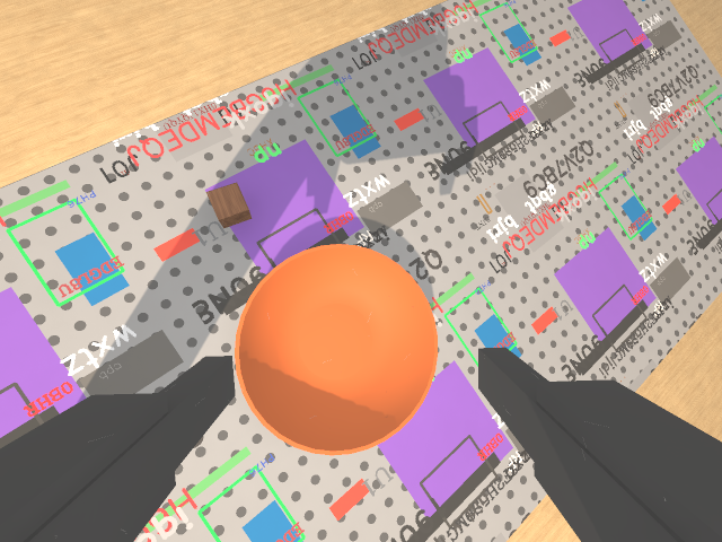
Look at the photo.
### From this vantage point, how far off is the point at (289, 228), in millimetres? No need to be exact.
293 millimeters.

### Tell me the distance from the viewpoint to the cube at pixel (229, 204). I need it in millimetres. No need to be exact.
259 millimeters.

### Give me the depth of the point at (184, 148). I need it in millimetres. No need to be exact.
282 millimeters.

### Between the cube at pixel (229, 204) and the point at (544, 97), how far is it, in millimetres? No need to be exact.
395 millimeters.

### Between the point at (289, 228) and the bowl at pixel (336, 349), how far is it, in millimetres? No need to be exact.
119 millimeters.

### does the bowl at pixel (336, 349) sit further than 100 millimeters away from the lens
Yes.

